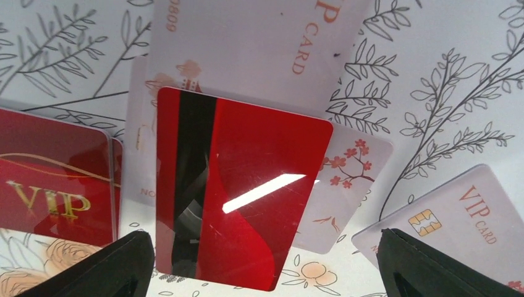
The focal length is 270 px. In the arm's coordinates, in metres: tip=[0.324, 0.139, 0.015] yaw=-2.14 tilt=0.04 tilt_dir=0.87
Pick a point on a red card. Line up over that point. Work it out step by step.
Red card: pixel (55, 156)
Where the gripper would land: (269, 228)
Offset right in the picture: about -0.073 m
Offset up in the picture: about 0.033 m
Picture right, in the arm's axes = (cos(yaw), sin(yaw)) = (cos(-2.14), sin(-2.14)) = (-0.539, -0.842)
Picture up, in the arm's axes = (-sin(yaw), cos(yaw)) = (0.842, -0.539)
Move = offset right * picture right + offset up * picture up = -0.073 * (-0.539, -0.842) + 0.033 * (0.842, -0.539) = (0.067, 0.044) m
Goal = tip + move = (0.324, 0.139) + (0.067, 0.044) = (0.391, 0.183) m
Length of the move = sqrt(0.067^2 + 0.044^2) = 0.080 m
Lined up already (within 0.02 m)? 0.080 >= 0.02, so no
